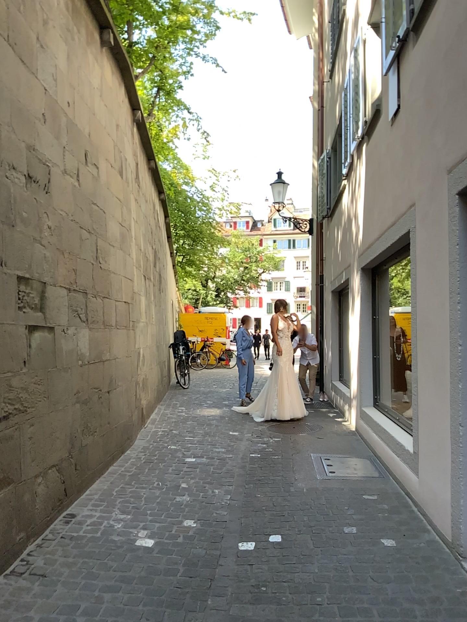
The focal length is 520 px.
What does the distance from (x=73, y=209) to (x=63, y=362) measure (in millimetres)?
1265

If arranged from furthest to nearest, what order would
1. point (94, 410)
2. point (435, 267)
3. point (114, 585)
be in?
point (94, 410), point (435, 267), point (114, 585)

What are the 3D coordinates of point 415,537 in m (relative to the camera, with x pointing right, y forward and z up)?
(1.12, 3.20, -1.41)

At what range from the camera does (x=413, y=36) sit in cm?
370

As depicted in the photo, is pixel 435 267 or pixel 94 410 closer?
pixel 435 267

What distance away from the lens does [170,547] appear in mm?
3180

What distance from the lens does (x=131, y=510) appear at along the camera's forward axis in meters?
3.74

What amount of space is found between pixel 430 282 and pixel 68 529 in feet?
9.22

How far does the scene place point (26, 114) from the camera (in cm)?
339

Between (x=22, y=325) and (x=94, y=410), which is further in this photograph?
(x=94, y=410)

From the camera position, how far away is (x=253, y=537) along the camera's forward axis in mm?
3314

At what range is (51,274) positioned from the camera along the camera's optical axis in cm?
368

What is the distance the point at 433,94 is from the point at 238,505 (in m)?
3.15

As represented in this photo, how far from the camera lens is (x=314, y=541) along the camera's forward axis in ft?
10.5

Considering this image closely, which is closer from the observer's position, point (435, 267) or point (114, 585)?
point (114, 585)

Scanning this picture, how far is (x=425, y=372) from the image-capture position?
3479 mm

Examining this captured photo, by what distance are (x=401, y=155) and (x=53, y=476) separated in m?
3.54

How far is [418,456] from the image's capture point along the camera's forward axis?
3.58 m

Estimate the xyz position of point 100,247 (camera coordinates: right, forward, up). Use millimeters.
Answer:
(-1278, 4918, 583)

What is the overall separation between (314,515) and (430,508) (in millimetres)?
780

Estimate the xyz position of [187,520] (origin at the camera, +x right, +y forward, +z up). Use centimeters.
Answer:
(-33, 360, -146)

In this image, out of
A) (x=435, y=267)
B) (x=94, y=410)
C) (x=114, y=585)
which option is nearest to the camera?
(x=114, y=585)

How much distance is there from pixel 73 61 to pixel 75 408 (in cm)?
295
